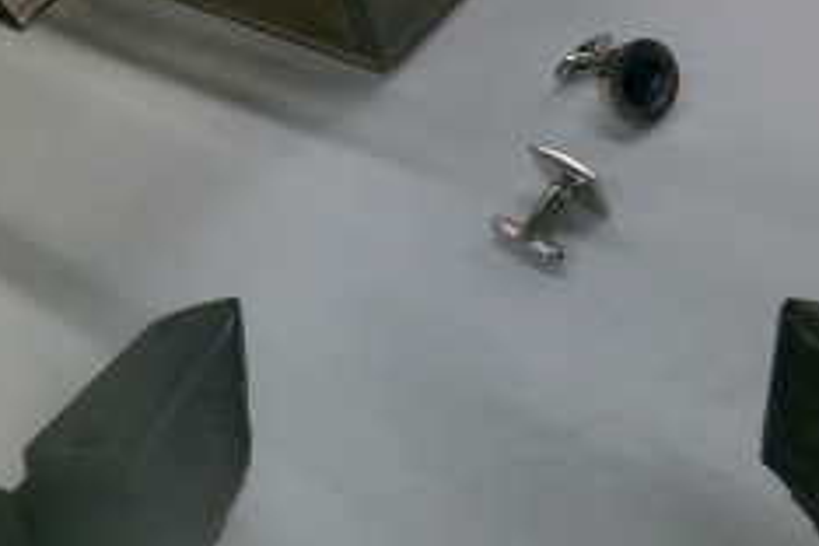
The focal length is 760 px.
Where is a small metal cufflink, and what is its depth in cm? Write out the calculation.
Pixel: (635, 68)
Opposite edges: (605, 102), (645, 40)
Apparent span = √((645 − 605)² + (102 − 40)²) = 74 px
True span ≈ 1.5 cm
Depth = focal length × true span ÷ apparent span = 760 × 1.5 ÷ 74 = 15.4 cm
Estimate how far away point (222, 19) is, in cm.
22.4
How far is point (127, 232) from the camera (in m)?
0.185
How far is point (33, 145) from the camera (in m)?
0.211
